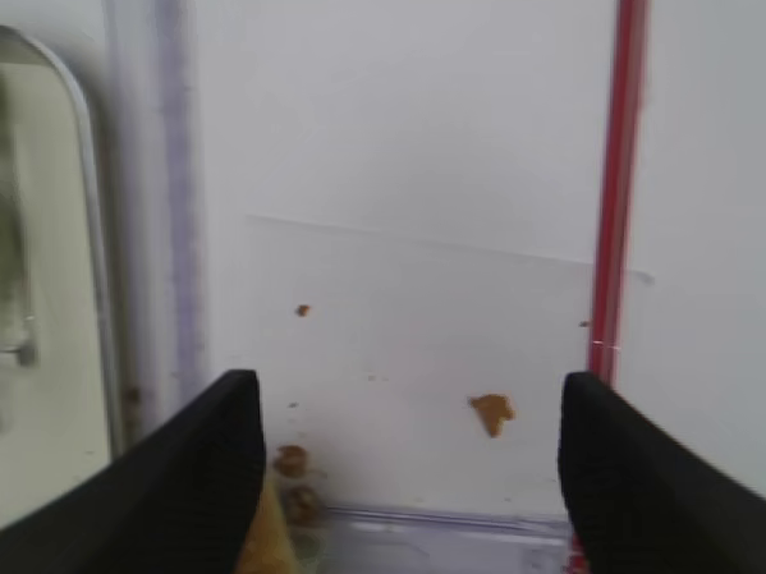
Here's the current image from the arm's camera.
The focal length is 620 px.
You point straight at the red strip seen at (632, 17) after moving 79 mm to the right and 68 mm up.
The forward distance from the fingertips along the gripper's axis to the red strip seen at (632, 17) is 138 mm.
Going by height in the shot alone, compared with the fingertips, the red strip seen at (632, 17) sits higher.
